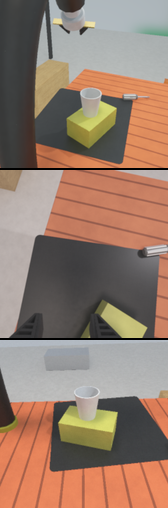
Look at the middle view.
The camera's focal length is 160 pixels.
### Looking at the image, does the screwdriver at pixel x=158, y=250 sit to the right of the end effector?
Yes

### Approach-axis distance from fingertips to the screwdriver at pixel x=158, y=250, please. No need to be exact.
Approximately 30 centimeters

